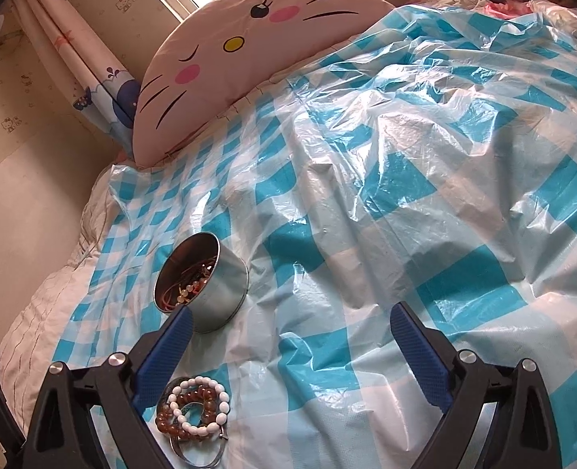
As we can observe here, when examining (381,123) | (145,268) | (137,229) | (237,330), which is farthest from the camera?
(137,229)

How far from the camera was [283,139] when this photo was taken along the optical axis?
0.364 m

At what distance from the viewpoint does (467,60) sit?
0.218 metres

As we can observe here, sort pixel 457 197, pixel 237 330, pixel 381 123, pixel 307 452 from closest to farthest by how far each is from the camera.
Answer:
pixel 307 452, pixel 457 197, pixel 237 330, pixel 381 123

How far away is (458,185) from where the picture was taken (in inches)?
5.68

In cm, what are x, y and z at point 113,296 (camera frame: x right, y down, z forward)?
(-34.0, 11.9, 38.5)

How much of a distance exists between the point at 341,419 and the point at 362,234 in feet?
0.406

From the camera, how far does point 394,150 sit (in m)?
0.198

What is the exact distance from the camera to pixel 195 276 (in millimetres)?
270

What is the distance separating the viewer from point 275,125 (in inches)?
17.53

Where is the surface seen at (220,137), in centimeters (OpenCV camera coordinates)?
(-20.4, -29.1, 68.7)

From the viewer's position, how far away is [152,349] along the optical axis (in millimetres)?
74

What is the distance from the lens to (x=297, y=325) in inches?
6.71

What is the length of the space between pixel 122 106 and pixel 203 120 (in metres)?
0.409

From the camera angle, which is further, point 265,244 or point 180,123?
point 180,123

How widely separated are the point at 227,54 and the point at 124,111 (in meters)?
0.507

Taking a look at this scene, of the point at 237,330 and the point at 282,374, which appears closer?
the point at 282,374

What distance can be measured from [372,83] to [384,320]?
0.396 m

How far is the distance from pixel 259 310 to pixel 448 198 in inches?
6.87

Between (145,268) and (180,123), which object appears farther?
(180,123)

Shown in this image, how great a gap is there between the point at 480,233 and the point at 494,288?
35 mm

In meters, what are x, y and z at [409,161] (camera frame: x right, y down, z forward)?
(0.100, -0.061, 0.183)

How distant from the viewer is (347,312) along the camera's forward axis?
162 mm
